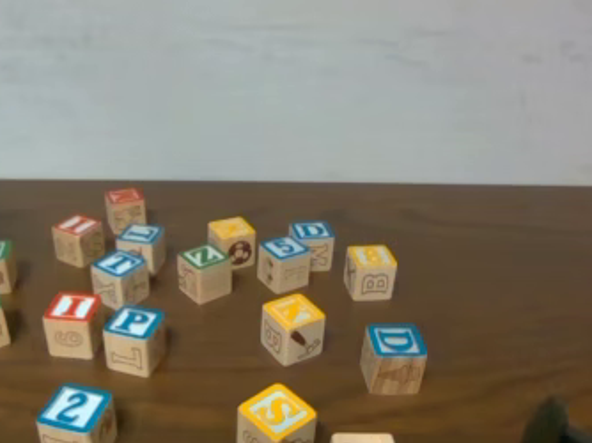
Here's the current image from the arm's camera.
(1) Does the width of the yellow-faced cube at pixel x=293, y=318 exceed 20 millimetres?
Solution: Yes.
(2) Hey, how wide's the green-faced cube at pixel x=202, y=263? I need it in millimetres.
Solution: The green-faced cube at pixel x=202, y=263: about 40 millimetres.
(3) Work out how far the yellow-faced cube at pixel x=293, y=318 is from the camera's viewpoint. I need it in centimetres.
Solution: Around 35.2 centimetres.
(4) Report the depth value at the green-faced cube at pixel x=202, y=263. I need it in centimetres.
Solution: Close to 41.3 centimetres.
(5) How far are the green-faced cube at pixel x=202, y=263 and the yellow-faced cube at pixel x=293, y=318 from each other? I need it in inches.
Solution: About 3.5 inches, straight-line.
